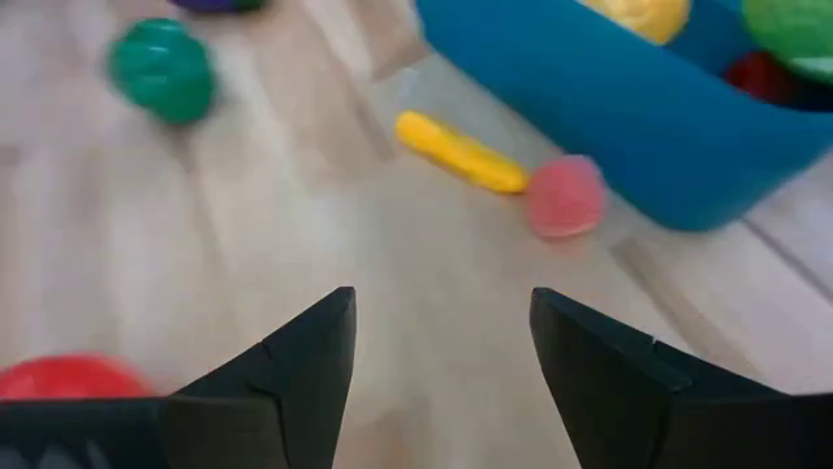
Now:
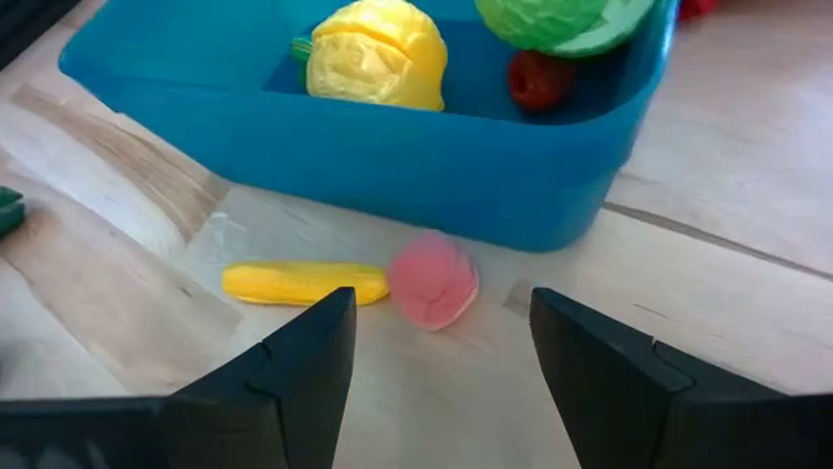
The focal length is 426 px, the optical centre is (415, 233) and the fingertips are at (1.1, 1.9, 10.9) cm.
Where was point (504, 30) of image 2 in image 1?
[755, 23]
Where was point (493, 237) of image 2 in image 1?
[628, 190]
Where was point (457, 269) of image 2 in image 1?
[594, 197]
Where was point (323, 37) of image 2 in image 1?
out of view
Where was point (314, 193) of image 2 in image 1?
[494, 84]
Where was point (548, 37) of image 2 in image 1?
[796, 44]
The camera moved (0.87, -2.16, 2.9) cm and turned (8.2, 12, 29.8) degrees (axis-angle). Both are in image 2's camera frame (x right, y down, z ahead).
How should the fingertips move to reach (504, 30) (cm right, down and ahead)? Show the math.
Match in image 1: (755, 23)
Lens distortion: small, but the shift is too small to rely on once the turn is undone
Depth by eye ≈ 13.2 cm
Right of the camera = (x - centre x) · depth / focal length = (504 - 415) · 13.2 / 426 = 2.8 cm
Down from the camera = (y - centre y) · depth / focal length = (30 - 233) · 13.2 / 426 = -6.3 cm
Offset = (right, down, depth) - fingertips = (2.8, -6.3, 13.2) - (1.1, 1.9, 10.9) = (1.7, -8.2, 2.3) cm
Between the fingers? no
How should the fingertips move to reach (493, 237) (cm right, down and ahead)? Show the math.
Match in image 1: (628, 190)
Lens distortion: small
Without the rotation = (628, 190) rotated by (-8.2, -12, -29.8) degrees = (497, 180)
Shift in y = 180 - 237 = -57 px
Pixels from centre = 180 - 233 = -53 px
Depth = (focal length · move down - pixels from centre · move ahead) / shift = (426 · (-2.16) - (-53) · 2.9) / (-57) = (-920.16 - (-153.7)) / (-57) = -766.46 / (-57) = 13.4 cm
Right of the camera = (x - centre x) · depth / focal length = (493 - 415) · 13.4 / 426 = 2.5 cm
Down from the camera = (y - centre y) · depth / focal length = (237 - 233) · 13.4 / 426 = 0.1 cm
Offset = (right, down, depth) - fingertips = (2.5, 0.1, 13.4) - (1.1, 1.9, 10.9) = (1.4, -1.8, 2.5) cm
Between the fingers? no
